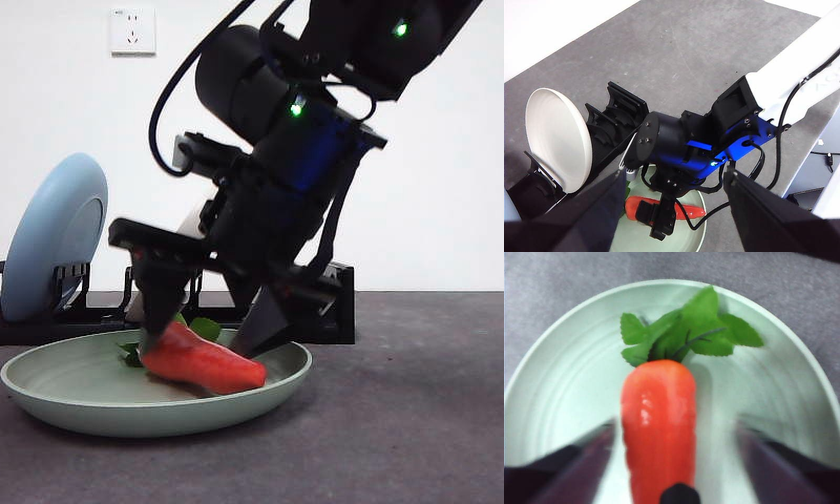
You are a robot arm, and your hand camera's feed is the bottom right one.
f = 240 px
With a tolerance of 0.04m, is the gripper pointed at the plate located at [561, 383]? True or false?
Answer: False
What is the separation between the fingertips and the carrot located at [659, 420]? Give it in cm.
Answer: About 2.2cm straight-line.
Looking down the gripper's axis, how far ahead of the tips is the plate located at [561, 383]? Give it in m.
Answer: About 0.043m, forward only.
